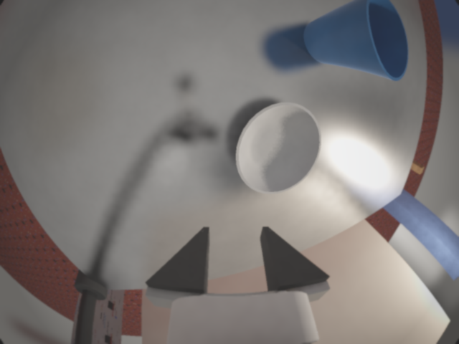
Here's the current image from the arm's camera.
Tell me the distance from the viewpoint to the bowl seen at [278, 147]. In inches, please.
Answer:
About 8.3 inches.
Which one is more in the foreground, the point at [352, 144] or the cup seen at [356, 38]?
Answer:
The cup seen at [356, 38].
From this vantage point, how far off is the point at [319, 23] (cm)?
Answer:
About 12.0 centimeters.
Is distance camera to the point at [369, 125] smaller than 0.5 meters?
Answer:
Yes.
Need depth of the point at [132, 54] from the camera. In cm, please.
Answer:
About 12.8 centimeters.
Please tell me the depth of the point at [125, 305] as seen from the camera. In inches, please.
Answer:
About 62.8 inches.
